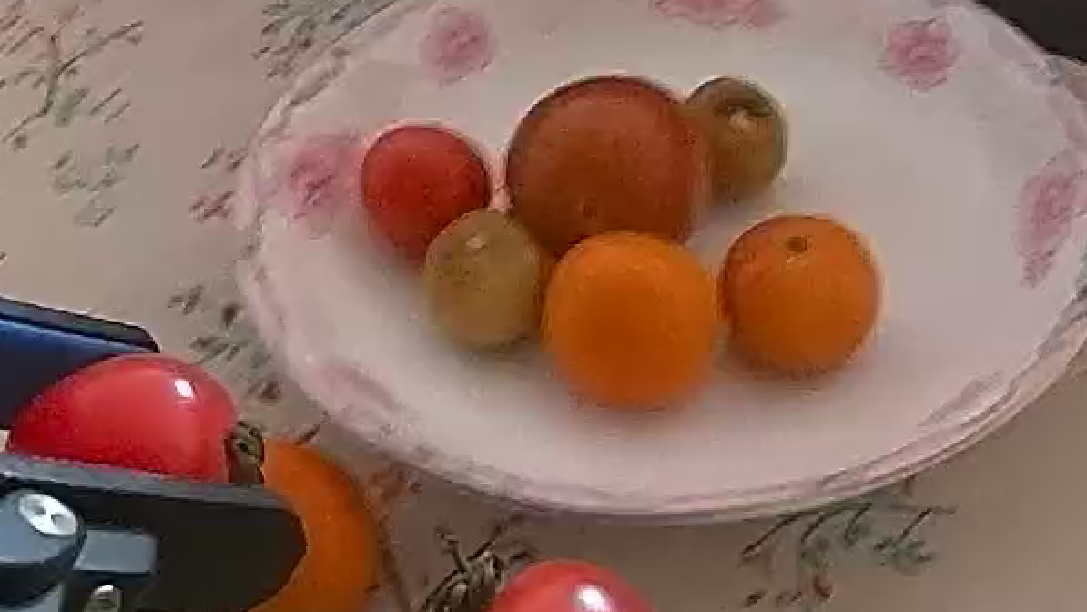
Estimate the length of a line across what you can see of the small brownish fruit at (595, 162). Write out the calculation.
True span ≈ 4.0 cm
Edge pixels: (504, 173), (701, 151)
Apparent span = √((701 − 504)² + (173 − 151)²) = 198 px
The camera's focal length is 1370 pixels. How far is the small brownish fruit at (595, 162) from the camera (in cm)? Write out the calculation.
Distance from the camera = focal length × true span ÷ apparent span = 1370 × 4.0 ÷ 198 = 27.7 cm
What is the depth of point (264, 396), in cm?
28.2
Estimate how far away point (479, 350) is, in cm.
27.4
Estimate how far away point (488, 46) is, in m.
0.328
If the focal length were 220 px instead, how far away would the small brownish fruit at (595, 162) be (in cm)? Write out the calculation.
Distance from the camera = focal length × true span ÷ apparent span = 220 × 4.0 ÷ 198 = 4.4 cm
